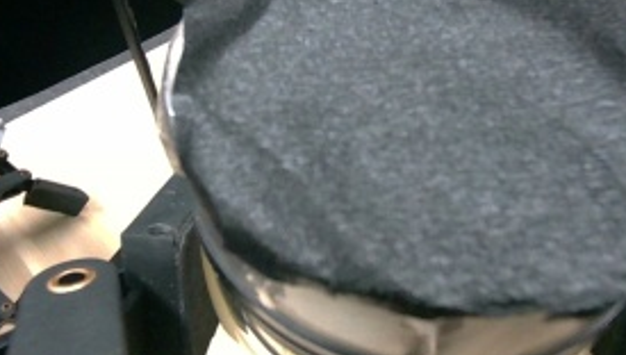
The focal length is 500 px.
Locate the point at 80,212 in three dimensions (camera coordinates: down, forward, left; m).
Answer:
(0.028, 0.406, 0.185)

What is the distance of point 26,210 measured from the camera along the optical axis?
1.345 feet

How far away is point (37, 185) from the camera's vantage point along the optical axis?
0.376 metres

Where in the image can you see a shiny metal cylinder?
(422, 344)

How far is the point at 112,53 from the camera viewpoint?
135.5cm

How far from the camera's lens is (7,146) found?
1.507ft

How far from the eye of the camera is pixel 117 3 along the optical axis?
0.947 feet

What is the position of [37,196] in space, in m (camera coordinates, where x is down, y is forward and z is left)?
(0.014, 0.380, 0.205)

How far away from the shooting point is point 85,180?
16.84 inches

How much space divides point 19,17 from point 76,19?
0.408 feet

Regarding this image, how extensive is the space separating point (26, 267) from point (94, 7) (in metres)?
1.044

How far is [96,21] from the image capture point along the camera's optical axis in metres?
1.264

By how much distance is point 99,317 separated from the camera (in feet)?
0.204
